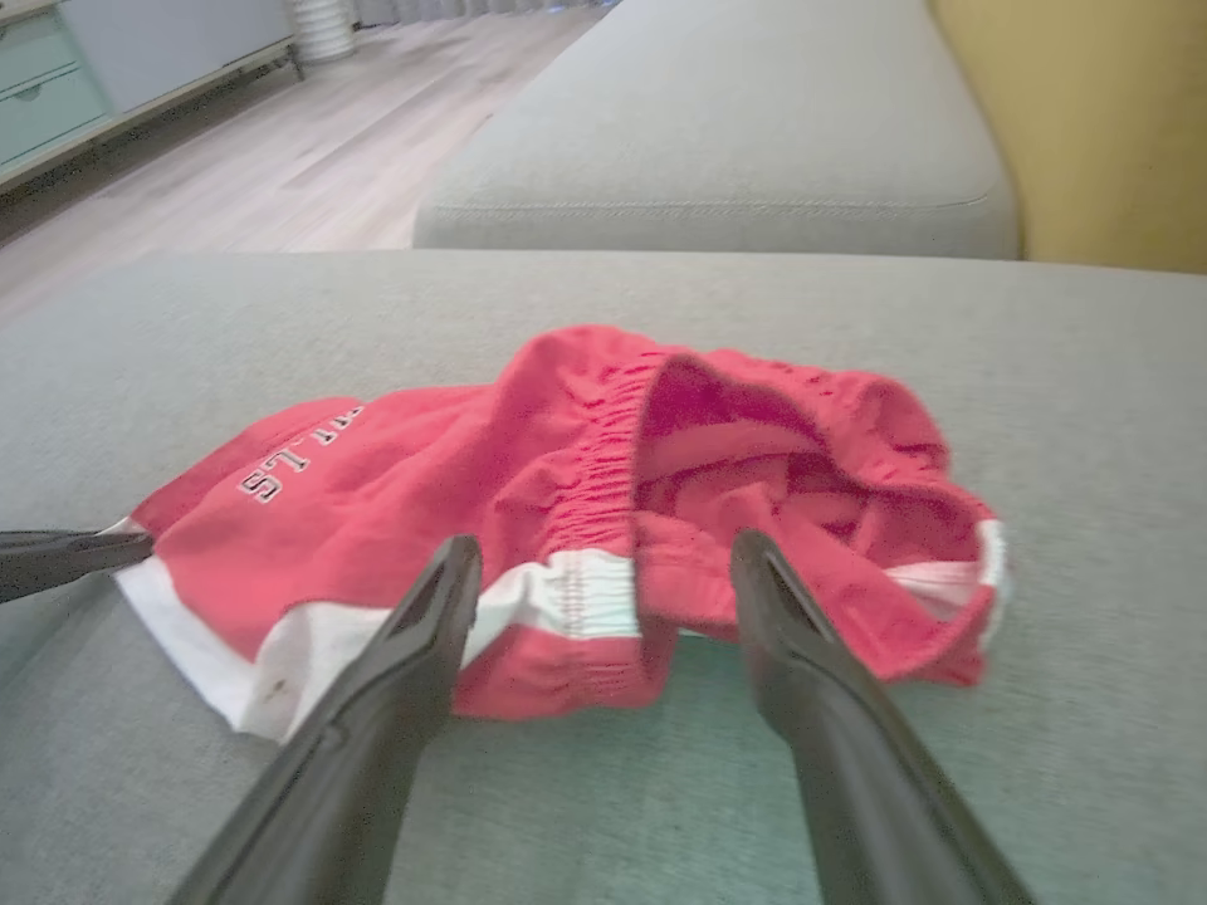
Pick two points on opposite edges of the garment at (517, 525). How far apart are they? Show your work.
Physical size ≈ 26.8 cm
Edge pixels: (154, 554), (963, 490)
Size in pixels = sqrt((963 - 154)^2 + (554 - 490)^2) = 812 px
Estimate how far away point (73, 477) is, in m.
0.292
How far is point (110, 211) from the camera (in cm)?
176.7
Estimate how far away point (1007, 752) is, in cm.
15.9
